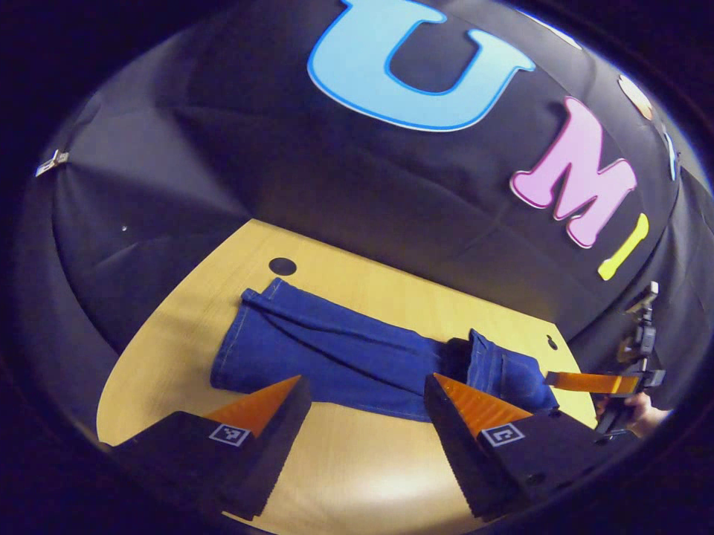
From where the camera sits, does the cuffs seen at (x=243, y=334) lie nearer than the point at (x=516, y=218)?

yes

